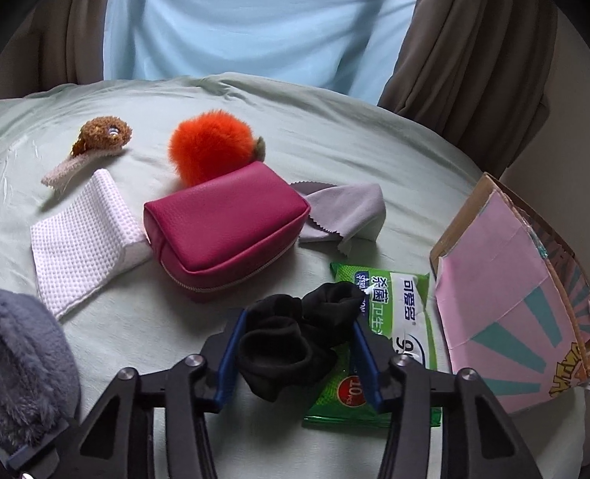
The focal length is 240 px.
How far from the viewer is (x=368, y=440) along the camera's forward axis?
9.1cm

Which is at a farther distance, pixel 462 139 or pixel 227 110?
pixel 462 139

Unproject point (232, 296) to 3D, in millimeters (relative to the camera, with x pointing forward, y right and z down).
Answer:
(139, -38, 34)

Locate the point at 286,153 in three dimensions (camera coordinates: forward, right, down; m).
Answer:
(0.285, -0.011, -0.107)

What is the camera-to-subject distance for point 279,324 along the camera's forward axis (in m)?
0.101

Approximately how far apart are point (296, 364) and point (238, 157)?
150 millimetres

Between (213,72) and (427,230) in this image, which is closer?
(427,230)

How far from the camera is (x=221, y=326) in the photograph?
12.4 cm

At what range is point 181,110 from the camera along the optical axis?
1.108 ft

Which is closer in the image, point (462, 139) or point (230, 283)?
point (230, 283)

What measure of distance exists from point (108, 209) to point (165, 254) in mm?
70

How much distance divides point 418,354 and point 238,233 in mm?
124

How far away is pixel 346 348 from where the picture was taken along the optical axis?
11.2 centimetres

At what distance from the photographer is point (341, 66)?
69.0 cm

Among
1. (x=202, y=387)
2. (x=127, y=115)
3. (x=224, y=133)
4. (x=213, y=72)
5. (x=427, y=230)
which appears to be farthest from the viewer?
(x=213, y=72)

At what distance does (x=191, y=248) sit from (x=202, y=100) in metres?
0.421

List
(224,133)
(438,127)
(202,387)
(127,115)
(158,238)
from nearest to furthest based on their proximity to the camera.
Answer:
(202,387) → (158,238) → (224,133) → (127,115) → (438,127)

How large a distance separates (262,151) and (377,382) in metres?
0.182

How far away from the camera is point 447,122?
62.5 centimetres

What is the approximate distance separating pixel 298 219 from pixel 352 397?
113 millimetres

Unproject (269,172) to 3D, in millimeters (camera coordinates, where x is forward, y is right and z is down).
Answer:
(169, -18, -49)

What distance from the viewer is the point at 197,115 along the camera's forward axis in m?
0.329

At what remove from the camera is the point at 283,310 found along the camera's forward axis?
11.1 centimetres
